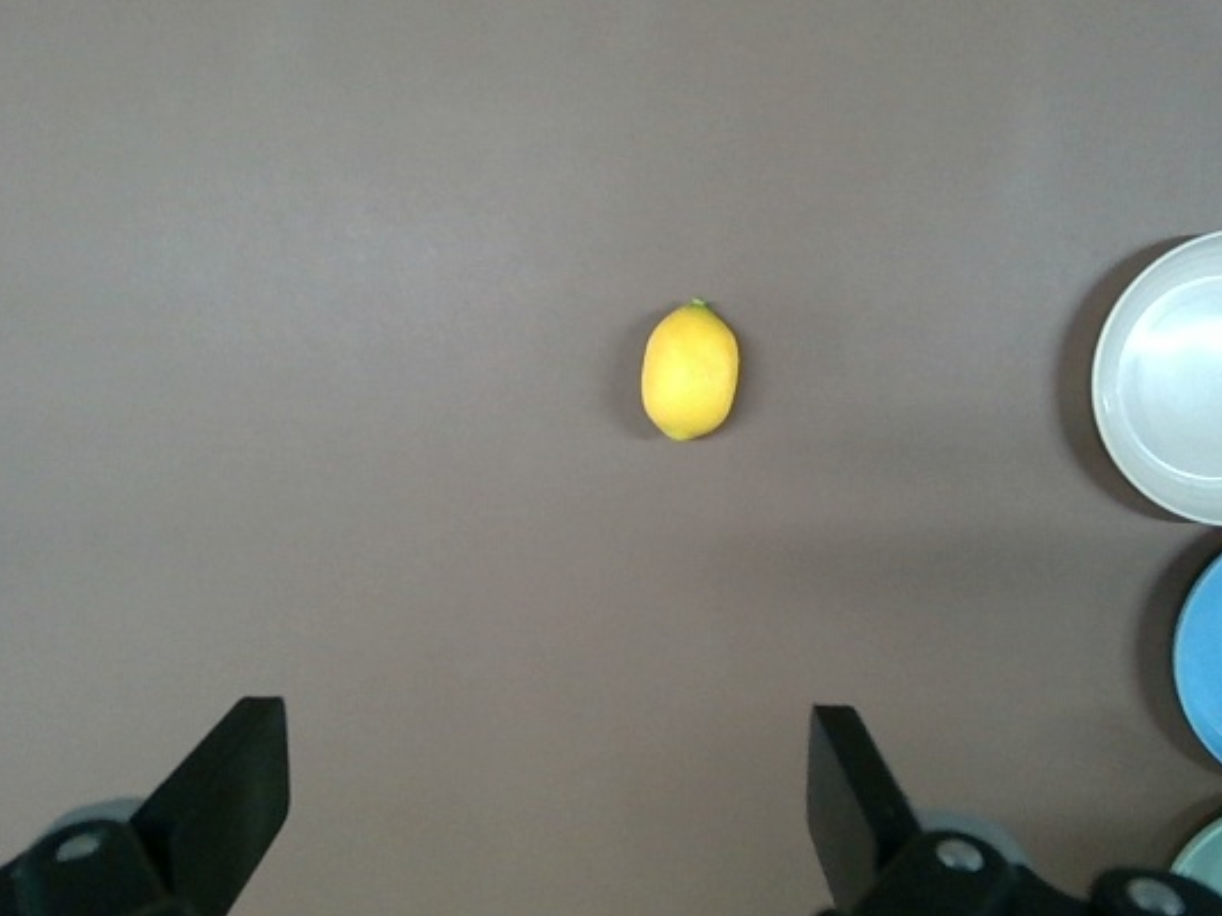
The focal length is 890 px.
[request] I'd like to know the width of the lemon.
[a] 12.4 cm [b] 6.4 cm [c] 3.3 cm [d] 23.9 cm
[reply] b
[request] How far off is the lemon from whoever took this picture?
[a] 55.8 cm [b] 118.8 cm [c] 26.2 cm [d] 12.3 cm
[reply] a
[request] How long is the lemon, as best you can tell?
[a] 2.4 cm [b] 9.1 cm [c] 17.8 cm [d] 4.6 cm
[reply] b
